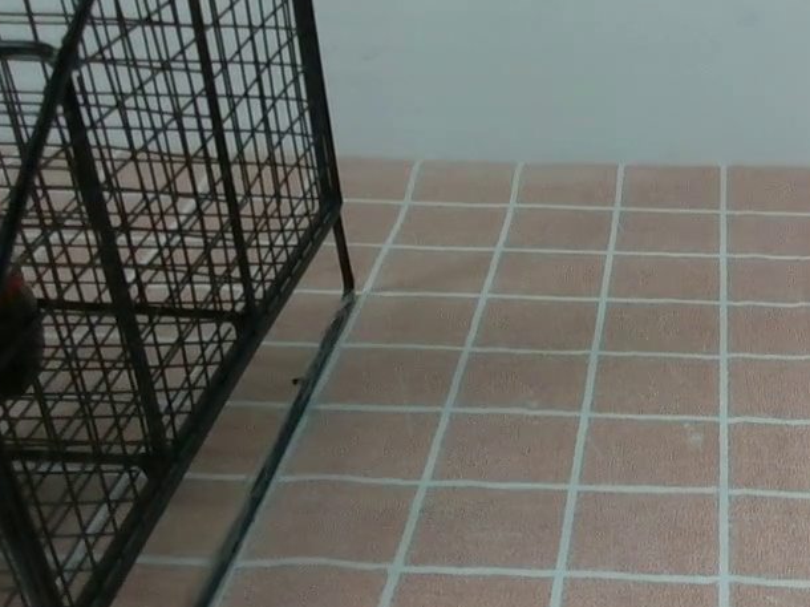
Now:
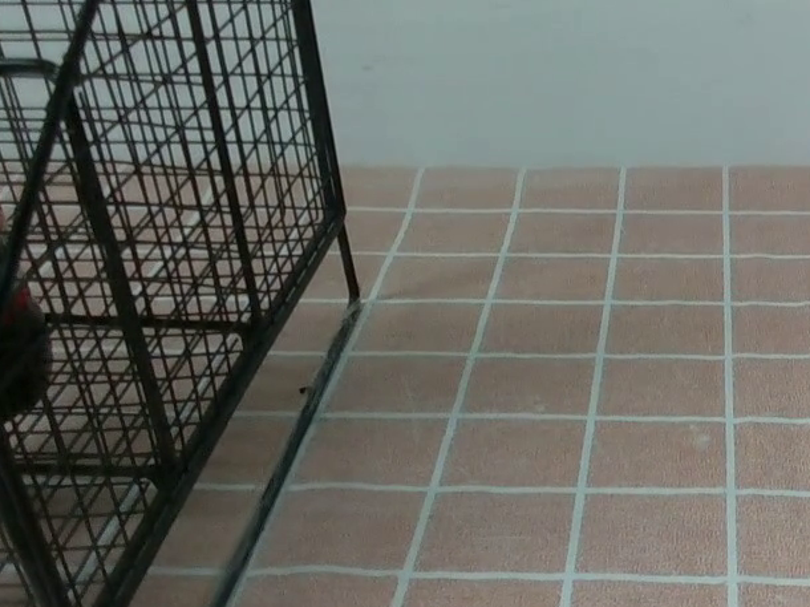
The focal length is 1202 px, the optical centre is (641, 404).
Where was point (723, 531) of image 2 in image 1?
[715, 531]
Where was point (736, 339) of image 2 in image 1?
[731, 339]
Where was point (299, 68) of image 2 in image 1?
[298, 57]
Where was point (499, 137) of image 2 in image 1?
[498, 131]
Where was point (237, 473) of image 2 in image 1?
[227, 463]
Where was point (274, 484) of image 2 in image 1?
[265, 475]
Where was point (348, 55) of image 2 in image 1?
[347, 45]
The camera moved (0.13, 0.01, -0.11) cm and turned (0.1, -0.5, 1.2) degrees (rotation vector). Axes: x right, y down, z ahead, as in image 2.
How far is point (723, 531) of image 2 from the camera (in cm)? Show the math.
Same point in image 1: (715, 531)
Lens distortion: small
Corrected for the turn = (715, 531) rotated by (-0.1, 0.5, -1.2) degrees = (728, 532)
Shift in x = 728 − 723 = 5 px, too small to triangulate
Depth ≈ 38.2 cm
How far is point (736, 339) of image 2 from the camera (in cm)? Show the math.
Same point in image 1: (731, 339)
Lens distortion: small
Corrected for the turn = (731, 339) rotated by (-0.1, 0.5, -1.2) degrees = (740, 339)
Shift in x = 740 − 736 = 4 px, too small to triangulate
Depth ≈ 47.2 cm
